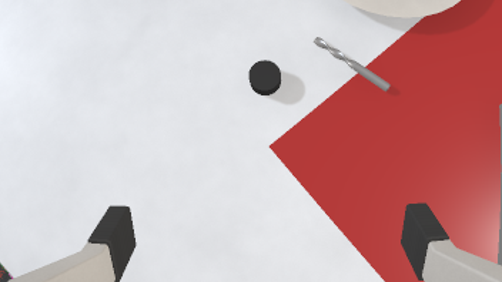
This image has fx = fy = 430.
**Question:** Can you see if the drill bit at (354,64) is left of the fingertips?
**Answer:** no

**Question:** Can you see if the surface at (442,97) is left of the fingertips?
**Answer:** no

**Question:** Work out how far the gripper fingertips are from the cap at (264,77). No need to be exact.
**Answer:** approximately 0.24 metres

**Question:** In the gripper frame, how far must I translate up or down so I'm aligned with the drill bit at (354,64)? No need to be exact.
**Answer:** 0.01 metres up

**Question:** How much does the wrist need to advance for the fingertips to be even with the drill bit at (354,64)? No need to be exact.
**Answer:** approximately 0.26 metres

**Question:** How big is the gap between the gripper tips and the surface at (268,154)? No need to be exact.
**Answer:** approximately 0.23 metres

